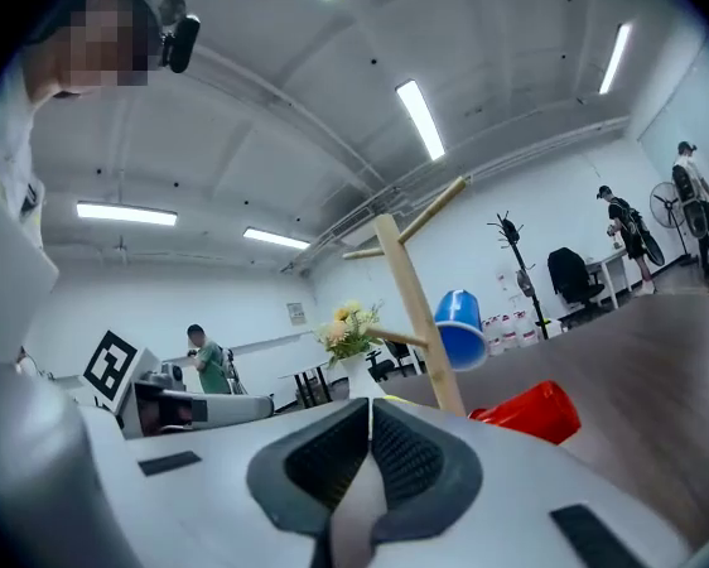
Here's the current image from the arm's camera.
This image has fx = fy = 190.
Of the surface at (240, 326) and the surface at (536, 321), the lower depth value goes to the surface at (536, 321).
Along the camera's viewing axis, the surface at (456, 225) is 3.01 meters out.
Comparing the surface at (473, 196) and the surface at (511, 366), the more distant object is the surface at (473, 196).
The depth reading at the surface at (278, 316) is 3.94 meters.
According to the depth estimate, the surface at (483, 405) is 0.31 meters from the camera.
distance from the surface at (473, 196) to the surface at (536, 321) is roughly 2.29 meters
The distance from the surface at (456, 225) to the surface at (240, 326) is 4.27 meters.
